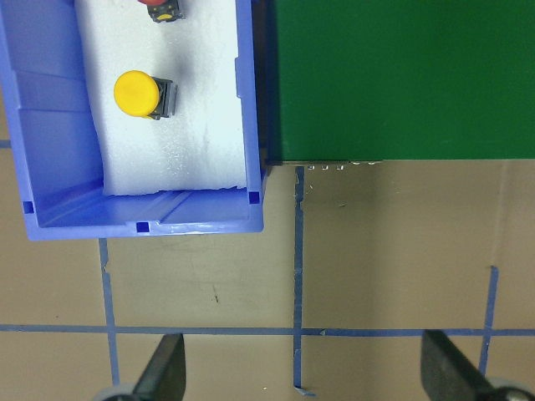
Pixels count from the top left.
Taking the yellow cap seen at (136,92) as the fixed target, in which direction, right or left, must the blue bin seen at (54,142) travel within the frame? right
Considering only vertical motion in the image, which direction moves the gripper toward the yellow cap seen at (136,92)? up
